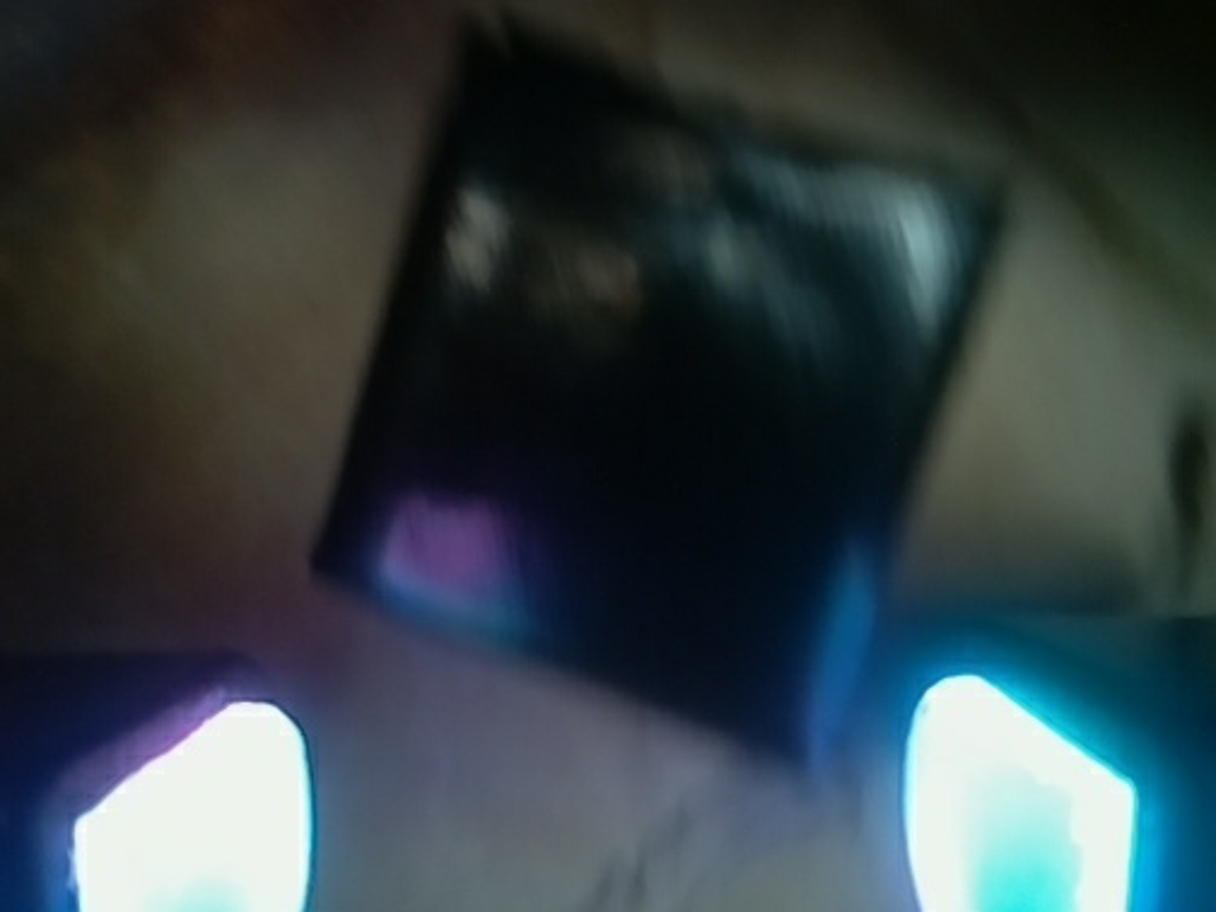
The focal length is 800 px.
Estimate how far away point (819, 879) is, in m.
0.09
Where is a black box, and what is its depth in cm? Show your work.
Position in the image: (669, 445)
Opposite edges: (564, 665), (737, 123)
Span in pixels = √((737 - 564)² + (665 - 123)²) = 569 px
Physical span ≈ 6.0 cm
Depth = focal length · physical span / span in pixels = 800 · 6.0 / 569 = 8.4 cm
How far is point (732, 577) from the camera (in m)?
0.08
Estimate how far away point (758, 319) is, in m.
0.08
